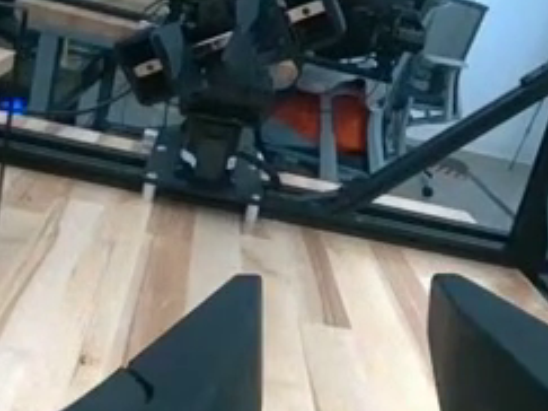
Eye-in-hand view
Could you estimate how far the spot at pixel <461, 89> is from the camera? The spot at pixel <461, 89> sits about 406.4 cm away.
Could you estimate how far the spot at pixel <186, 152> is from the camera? The spot at pixel <186, 152> sits about 75.9 cm away.
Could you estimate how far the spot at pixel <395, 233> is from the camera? The spot at pixel <395, 233> sits about 77.9 cm away.
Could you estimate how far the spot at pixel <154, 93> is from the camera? The spot at pixel <154, 93> sits about 62.5 cm away.
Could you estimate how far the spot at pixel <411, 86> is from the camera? The spot at pixel <411, 86> sits about 363.1 cm away.
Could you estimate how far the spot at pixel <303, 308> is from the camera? The spot at pixel <303, 308> sits about 58.8 cm away.
